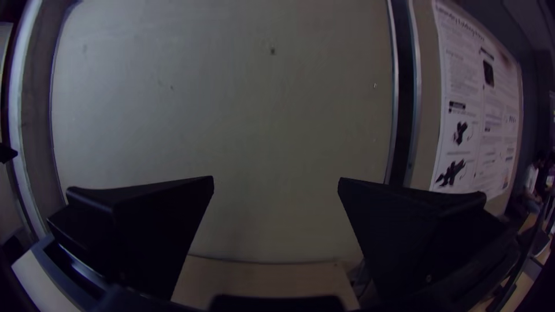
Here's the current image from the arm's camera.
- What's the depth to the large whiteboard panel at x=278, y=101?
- 20.6 inches.
